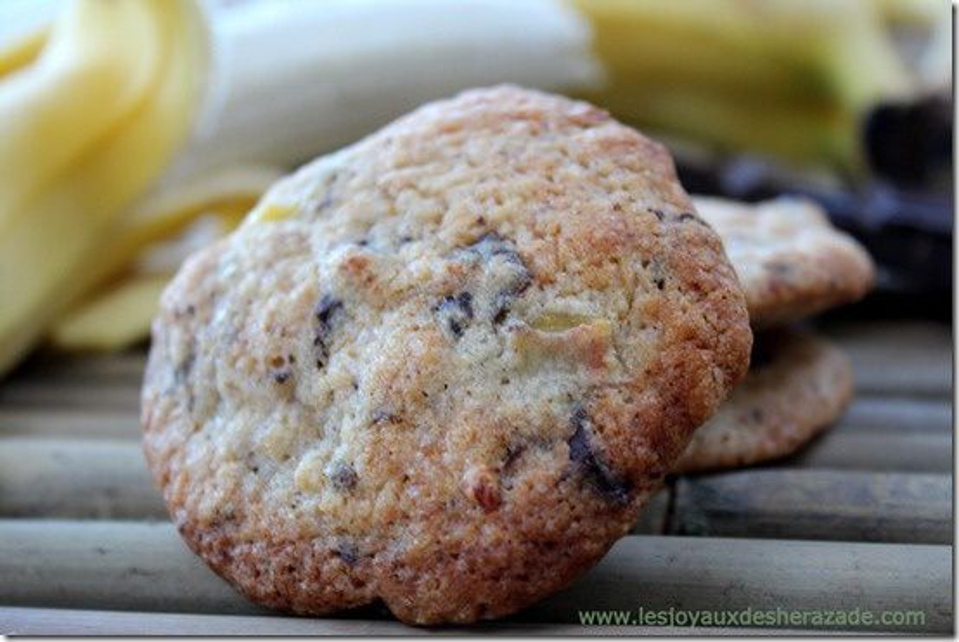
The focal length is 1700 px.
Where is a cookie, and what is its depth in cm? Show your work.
Location: (444, 362)
Edges: (173, 513), (698, 222)
Size in the image = sqrt((698 - 173)^2 + (513 - 222)^2) = 600 px
Physical size: about 7.0 cm
Depth = focal length * physical size / size in the image = 1700 * 7.0 / 600 = 19.8 cm
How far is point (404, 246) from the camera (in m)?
0.21
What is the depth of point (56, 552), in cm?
22.2
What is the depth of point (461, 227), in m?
0.20
